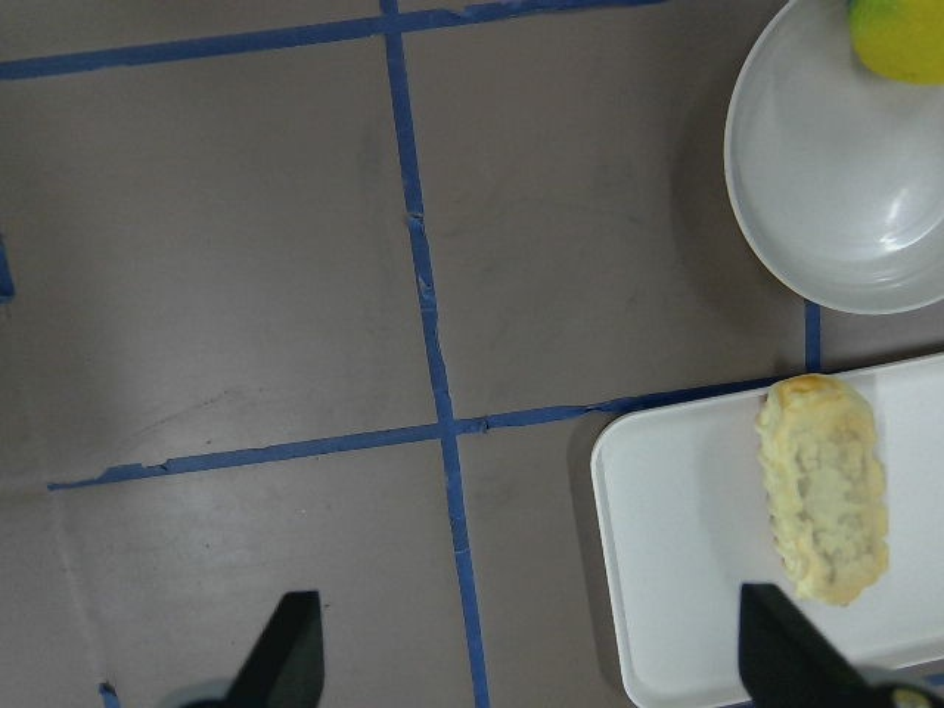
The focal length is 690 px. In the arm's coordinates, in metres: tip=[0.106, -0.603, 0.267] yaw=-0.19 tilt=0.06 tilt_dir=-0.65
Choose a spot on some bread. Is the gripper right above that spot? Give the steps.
Bread: pixel (823, 475)
Where the gripper would land: (470, 386)
Error right in the image ≈ 0.208 m
Error up in the image ≈ -0.053 m
Image right, in the arm's axes = (cos(yaw), sin(yaw)) = (cos(-0.19), sin(-0.19)) = (0.982, -0.189)
Image up, in the arm's axes = (-sin(yaw), cos(yaw)) = (0.189, 0.982)
Move = error right · image right + error up · image up = 0.208 · (0.982, -0.189) + (-0.053) · (0.189, 0.982) = (0.194, -0.091) m
Target = tip + move = (0.106, -0.603) + (0.194, -0.091) = (0.300, -0.694) m
Length of the move = √(0.194² + (-0.091)²) = 0.214 m
Lined up (within 0.02 m)? 0.214 ≥ 0.02, so no
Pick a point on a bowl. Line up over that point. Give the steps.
Bowl: pixel (834, 146)
Where the gripper would land: (470, 386)
Error right in the image ≈ 0.220 m
Error up in the image ≈ 0.141 m
Image right, in the arm's axes = (cos(yaw), sin(yaw)) = (cos(-0.19), sin(-0.19)) = (0.982, -0.189)
Image up, in the arm's axes = (-sin(yaw), cos(yaw)) = (0.189, 0.982)
Move = error right · image right + error up · image up = 0.220 · (0.982, -0.189) + 0.141 · (0.189, 0.982) = (0.243, 0.097) m
Target = tip + move = (0.106, -0.603) + (0.243, 0.097) = (0.349, -0.506) m
Length of the move = √(0.243² + 0.097²) = 0.262 m
Lined up before moving (within 0.02 m)? 0.262 ≥ 0.02, so no
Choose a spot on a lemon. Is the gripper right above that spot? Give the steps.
Lemon: pixel (896, 33)
Where the gripper would land: (470, 386)
Error right in the image ≈ 0.222 m
Error up in the image ≈ 0.191 m
Image right, in the arm's axes = (cos(yaw), sin(yaw)) = (cos(-0.19), sin(-0.19)) = (0.982, -0.189)
Image up, in the arm's axes = (-sin(yaw), cos(yaw)) = (0.189, 0.982)
Move = error right · image right + error up · image up = 0.222 · (0.982, -0.189) + 0.191 · (0.189, 0.982) = (0.254, 0.146) m
Target = tip + move = (0.106, -0.603) + (0.254, 0.146) = (0.360, -0.457) m
Length of the move = √(0.254² + 0.146²) = 0.293 m
Lined up (within 0.02 m)? 0.293 ≥ 0.02, so no
